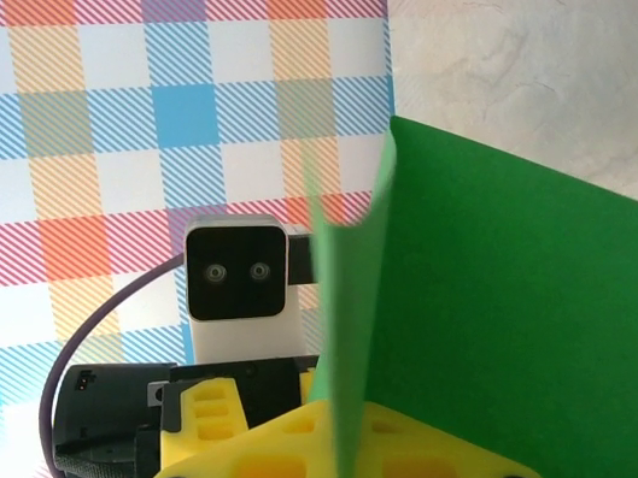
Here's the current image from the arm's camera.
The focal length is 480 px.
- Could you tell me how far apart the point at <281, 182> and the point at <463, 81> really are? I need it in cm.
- ~33 cm
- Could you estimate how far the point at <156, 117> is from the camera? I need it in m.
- ~0.68 m
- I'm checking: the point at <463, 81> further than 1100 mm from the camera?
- nope
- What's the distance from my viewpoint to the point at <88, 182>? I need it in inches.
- ~26 in
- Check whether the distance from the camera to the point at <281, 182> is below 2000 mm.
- yep
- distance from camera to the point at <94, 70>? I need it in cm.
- ~66 cm
